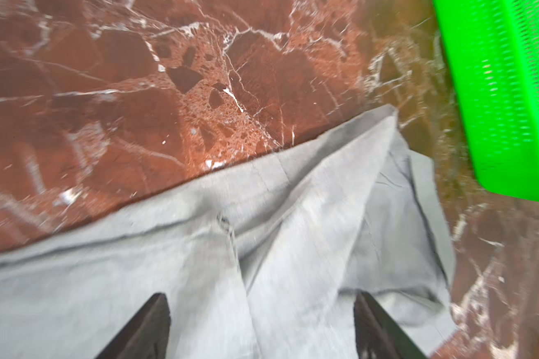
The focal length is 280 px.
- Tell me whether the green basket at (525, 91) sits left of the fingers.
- nope
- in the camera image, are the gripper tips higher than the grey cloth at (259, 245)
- Nope.
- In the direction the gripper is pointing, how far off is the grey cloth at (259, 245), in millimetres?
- Roughly 125 millimetres.
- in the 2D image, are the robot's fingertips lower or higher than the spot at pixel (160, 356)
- Higher.
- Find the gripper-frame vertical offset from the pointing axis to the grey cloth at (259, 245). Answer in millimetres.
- 94 millimetres down.
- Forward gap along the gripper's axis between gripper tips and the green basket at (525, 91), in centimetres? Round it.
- 24 centimetres.
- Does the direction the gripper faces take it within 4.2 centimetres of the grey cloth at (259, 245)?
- nope
